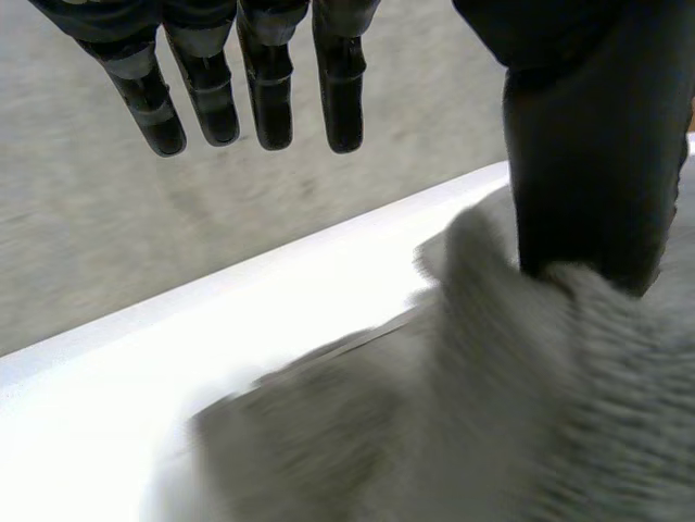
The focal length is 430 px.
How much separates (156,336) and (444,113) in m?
0.642

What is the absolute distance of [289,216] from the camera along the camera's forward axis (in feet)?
2.164

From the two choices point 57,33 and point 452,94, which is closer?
point 57,33

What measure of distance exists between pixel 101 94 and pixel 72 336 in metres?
0.295

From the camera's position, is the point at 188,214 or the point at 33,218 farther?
the point at 188,214

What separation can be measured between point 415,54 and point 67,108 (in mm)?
553

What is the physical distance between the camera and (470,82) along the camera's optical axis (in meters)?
0.829

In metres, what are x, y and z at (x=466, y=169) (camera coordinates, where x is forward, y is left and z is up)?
(0.843, -0.233, 0.189)

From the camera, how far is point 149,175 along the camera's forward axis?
55.4 centimetres

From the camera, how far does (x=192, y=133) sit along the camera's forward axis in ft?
1.889

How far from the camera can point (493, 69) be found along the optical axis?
0.858 meters

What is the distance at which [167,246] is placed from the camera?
22.54 inches

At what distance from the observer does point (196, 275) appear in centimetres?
59.2

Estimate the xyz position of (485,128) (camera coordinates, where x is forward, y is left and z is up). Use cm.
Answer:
(86.1, -27.8, 27.5)

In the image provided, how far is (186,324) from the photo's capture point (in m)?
0.430

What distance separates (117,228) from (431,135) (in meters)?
0.550

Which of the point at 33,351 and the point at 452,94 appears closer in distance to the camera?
the point at 33,351

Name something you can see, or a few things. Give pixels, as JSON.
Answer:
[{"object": "towel", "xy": [489, 435]}]
